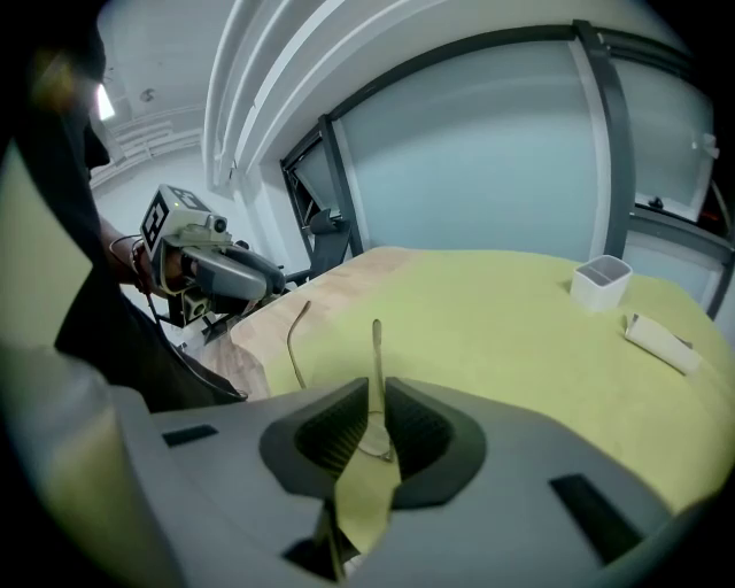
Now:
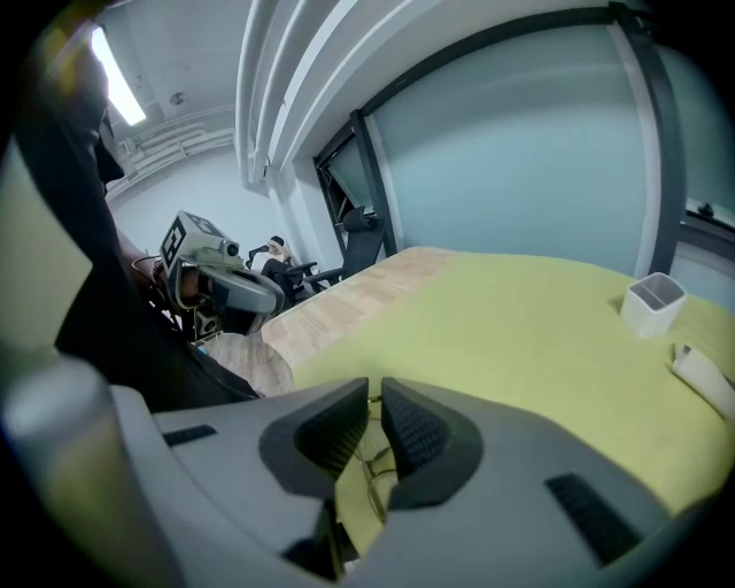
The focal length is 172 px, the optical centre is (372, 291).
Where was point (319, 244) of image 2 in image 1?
[286, 247]
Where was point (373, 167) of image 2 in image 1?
[339, 170]
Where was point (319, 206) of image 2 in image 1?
[285, 209]
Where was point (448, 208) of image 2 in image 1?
[411, 210]
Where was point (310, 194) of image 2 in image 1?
[276, 197]
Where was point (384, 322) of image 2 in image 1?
[351, 315]
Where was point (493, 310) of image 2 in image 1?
[450, 297]
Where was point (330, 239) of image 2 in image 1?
[296, 242]
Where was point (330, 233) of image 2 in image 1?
[296, 236]
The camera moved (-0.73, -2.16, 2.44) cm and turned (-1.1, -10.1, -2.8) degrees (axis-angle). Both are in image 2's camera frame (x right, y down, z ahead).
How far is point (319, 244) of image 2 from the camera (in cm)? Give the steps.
Match in image 1: (286, 247)
Lens distortion: small
Without the rotation = (286, 247) rotated by (1.1, 10.1, 2.8) degrees = (323, 243)
Parallax in x = 323 - 319 = 4 px, too small to triangulate
Depth by eye ≈ 198.9 cm
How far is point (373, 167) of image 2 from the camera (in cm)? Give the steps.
Match in image 1: (339, 170)
Lens distortion: too large to triangulate
Depth by eye ≈ 115.4 cm
